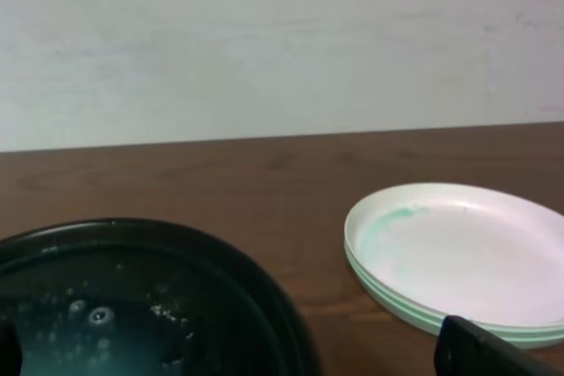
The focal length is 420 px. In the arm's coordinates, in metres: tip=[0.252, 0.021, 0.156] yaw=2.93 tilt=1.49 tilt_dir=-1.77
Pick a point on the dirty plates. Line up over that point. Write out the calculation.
Dirty plates: pixel (485, 259)
Spot straight below the gripper: below the picture
Offset right in the picture: about 0.196 m
Offset up in the picture: about 0.208 m
Picture right, in the arm's axes = (cos(yaw), sin(yaw)) = (cos(2.93), sin(2.93)) = (-0.978, 0.210)
Picture up, in the arm's axes = (-sin(yaw), cos(yaw)) = (-0.210, -0.978)
Move = offset right * picture right + offset up * picture up = 0.196 * (-0.978, 0.210) + 0.208 * (-0.210, -0.978) = (-0.235, -0.162) m
New position = tip + move = (0.252, 0.021) + (-0.235, -0.162) = (0.017, -0.141) m
Length of the move = sqrt((-0.235)^2 + (-0.162)^2) = 0.285 m
Lined up to begin with (within 0.02 m)? 0.285 >= 0.02, so no
